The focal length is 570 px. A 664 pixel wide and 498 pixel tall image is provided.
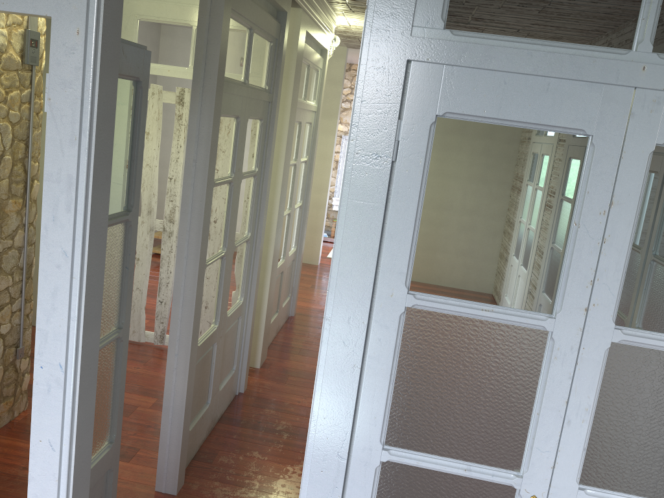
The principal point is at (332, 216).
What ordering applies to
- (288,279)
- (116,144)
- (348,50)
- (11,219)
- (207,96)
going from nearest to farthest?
(116,144), (207,96), (11,219), (288,279), (348,50)

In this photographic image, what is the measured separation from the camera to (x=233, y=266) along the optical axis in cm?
744

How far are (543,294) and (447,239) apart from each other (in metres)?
0.27

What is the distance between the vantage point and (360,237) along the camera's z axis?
56.4 inches

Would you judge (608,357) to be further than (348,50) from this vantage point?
No

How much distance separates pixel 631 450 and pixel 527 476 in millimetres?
264

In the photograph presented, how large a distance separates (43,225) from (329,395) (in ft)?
2.93

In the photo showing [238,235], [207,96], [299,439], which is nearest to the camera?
[207,96]

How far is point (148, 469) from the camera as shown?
125 inches

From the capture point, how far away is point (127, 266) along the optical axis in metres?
2.05

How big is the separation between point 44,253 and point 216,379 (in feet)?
7.16

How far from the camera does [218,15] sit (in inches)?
102

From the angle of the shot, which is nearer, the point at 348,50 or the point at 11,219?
the point at 11,219

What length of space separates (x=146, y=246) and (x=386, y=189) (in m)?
3.61

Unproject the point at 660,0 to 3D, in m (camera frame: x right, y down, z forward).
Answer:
(0.73, -0.48, 1.28)

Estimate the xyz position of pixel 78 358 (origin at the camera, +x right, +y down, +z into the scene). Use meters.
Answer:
(-0.72, 0.40, 1.63)

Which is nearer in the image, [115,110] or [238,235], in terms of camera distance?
[115,110]

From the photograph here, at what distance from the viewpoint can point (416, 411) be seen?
1.51m

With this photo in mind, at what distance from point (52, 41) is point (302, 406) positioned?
3210 mm

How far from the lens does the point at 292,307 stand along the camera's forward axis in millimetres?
5890

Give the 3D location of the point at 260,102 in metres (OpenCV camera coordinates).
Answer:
(-0.45, -0.71, 3.57)

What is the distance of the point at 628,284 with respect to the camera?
1.38m

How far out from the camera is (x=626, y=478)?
57.2 inches
